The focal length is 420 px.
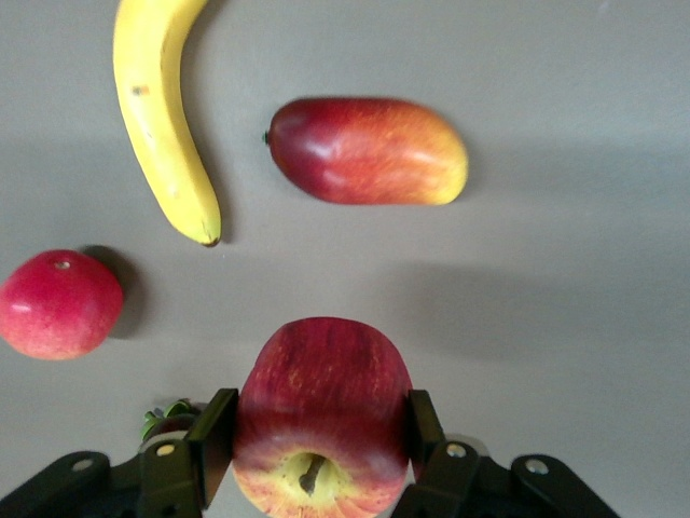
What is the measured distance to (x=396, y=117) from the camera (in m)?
0.229

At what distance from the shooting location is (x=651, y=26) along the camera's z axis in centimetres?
24.3

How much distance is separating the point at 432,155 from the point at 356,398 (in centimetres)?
15.2

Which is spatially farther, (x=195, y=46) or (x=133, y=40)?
(x=195, y=46)

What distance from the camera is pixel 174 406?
35.0cm

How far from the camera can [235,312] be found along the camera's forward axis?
1.085ft

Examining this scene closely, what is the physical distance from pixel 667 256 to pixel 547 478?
9.74 inches

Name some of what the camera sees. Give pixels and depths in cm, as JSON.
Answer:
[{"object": "plain red round fruit", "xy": [60, 302], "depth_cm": 27.9}, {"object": "apple", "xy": [321, 416], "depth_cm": 12.7}]

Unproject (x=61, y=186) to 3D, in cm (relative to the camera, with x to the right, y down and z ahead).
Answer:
(-22.3, -6.0, 32.2)

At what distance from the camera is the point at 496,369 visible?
0.313 meters

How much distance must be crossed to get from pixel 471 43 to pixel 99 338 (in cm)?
32.7

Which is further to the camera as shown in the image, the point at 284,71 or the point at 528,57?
the point at 284,71

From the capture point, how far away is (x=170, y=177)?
273 mm

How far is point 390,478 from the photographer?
0.133m

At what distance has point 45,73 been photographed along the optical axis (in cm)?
30.1

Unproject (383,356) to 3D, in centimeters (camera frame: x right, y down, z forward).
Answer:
(1.3, 3.3, 15.1)

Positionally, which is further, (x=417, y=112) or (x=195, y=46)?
(x=195, y=46)

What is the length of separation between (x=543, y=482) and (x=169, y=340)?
1.036 feet
